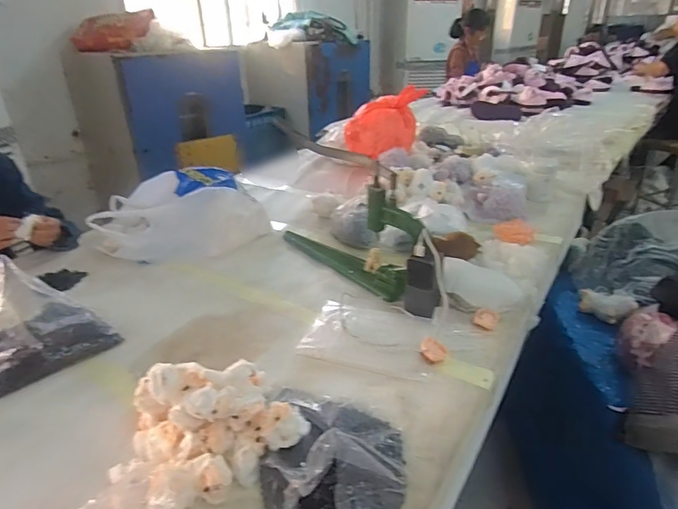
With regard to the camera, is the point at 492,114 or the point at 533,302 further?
the point at 492,114

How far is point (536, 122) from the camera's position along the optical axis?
4.850 ft

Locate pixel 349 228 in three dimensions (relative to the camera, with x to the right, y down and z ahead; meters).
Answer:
(0.026, -0.062, 1.066)

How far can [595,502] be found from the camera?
0.858 metres

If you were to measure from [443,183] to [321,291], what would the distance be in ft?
1.751

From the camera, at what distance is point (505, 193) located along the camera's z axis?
1183 millimetres

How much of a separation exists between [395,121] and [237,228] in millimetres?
633

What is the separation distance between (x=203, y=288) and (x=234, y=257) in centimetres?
13.6

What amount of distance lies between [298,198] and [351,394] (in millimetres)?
848

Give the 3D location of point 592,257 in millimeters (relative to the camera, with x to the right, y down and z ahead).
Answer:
(693, 7, 1227)

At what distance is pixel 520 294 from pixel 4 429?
856 millimetres

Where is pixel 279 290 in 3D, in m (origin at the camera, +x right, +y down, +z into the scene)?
(-0.124, 0.075, 0.938)

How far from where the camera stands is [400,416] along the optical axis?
62.5 centimetres

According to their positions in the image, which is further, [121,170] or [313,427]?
[121,170]

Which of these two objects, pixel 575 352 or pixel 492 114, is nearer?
pixel 575 352

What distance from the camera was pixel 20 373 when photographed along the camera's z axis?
0.683m

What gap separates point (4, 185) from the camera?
3.632ft

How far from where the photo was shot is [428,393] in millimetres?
663

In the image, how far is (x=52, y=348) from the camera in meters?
0.713

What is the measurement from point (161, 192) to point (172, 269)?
26.3cm

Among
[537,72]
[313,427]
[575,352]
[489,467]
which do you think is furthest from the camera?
[537,72]

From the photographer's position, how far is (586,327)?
106.4cm

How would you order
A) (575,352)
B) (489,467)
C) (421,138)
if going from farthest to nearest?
1. (421,138)
2. (489,467)
3. (575,352)
